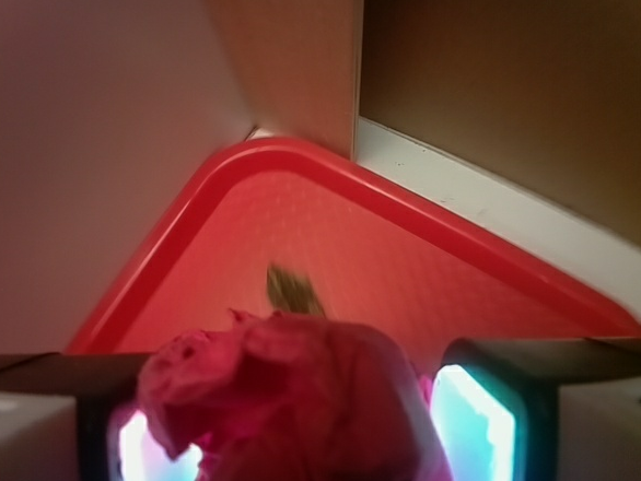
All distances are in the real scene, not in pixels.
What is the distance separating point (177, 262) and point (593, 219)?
270 mm

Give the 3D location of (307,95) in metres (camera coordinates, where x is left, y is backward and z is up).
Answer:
(0.007, -0.210, 0.084)

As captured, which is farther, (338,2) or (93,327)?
(93,327)

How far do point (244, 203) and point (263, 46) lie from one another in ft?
0.325

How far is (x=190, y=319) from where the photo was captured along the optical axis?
8.77 inches

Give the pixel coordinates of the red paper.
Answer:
(290, 410)

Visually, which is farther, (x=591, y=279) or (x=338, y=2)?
(x=591, y=279)

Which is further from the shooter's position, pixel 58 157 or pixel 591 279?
pixel 591 279

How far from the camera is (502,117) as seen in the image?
206 mm

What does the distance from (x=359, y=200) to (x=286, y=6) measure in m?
0.119

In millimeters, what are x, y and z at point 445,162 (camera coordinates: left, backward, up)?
(-83, -242, 52)

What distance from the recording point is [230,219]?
0.243 meters

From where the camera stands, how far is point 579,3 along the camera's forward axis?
134 millimetres

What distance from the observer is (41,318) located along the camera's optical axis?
0.196 meters

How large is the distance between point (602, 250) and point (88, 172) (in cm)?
30.2

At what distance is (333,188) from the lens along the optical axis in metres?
0.243

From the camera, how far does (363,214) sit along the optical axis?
0.235 m

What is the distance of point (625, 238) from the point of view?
220 mm
